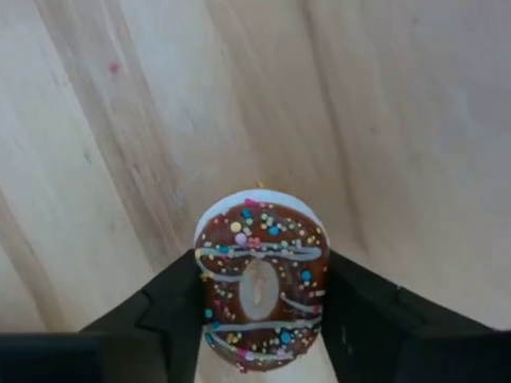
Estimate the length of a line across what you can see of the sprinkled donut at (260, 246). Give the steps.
True size ≈ 3.1 cm
Edge pixels: (202, 280), (326, 280)
Size in pixels = 326 - 202 = 124 px
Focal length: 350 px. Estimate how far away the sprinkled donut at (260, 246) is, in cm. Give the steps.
Depth = focal length · true size / size in pixels = 350 · 3.1 / 124 = 8.8 cm
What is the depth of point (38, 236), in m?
0.116
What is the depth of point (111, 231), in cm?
11.5
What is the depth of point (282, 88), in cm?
10.0
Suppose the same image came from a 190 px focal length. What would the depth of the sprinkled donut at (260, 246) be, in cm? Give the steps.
Depth = focal length · true size / size in pixels = 190 · 3.1 / 124 = 4.8 cm
